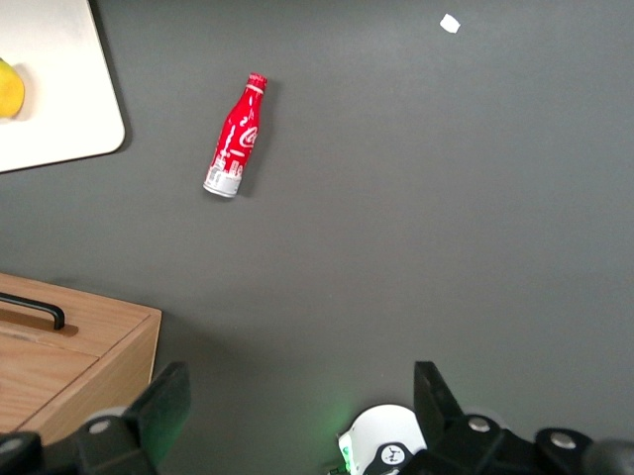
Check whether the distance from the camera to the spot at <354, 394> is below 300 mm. No
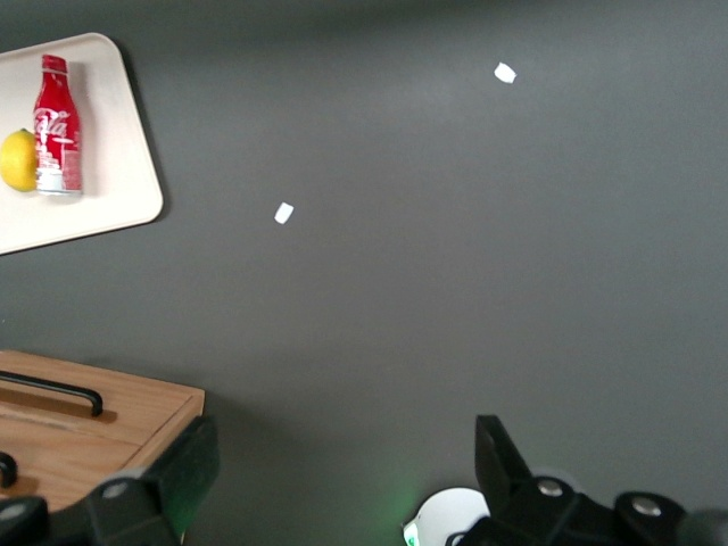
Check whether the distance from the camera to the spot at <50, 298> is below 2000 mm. Yes
